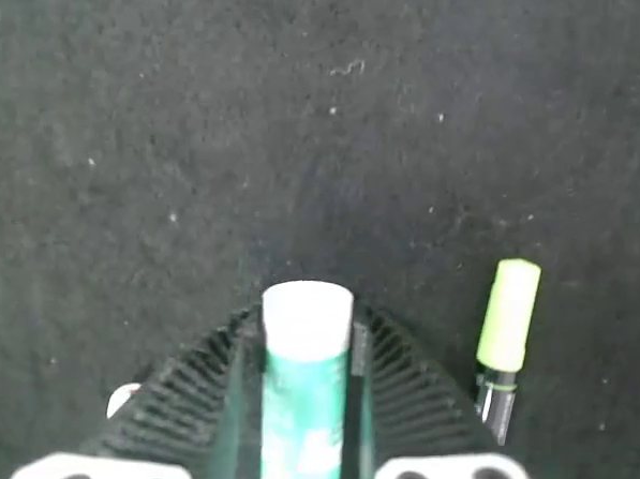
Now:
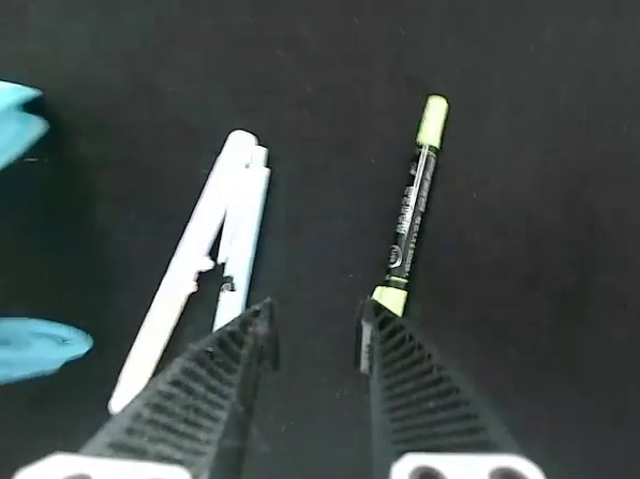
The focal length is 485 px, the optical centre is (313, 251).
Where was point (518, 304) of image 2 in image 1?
out of view
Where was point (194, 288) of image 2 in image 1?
out of view
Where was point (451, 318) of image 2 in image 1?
out of view
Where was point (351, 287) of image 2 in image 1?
out of view
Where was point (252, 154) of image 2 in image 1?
hidden
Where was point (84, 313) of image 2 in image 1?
out of view
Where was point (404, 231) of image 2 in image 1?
out of view
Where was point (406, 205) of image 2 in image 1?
hidden
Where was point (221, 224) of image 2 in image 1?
out of view
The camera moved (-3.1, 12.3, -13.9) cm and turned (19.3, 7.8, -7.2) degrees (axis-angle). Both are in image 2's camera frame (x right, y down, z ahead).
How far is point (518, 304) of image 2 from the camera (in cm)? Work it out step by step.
In image 1: out of view, so can't triangulate
Depth by eye: about 25.2 cm
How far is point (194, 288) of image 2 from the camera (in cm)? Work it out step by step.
In image 1: out of view, so can't triangulate
Depth by eye: about 23.6 cm
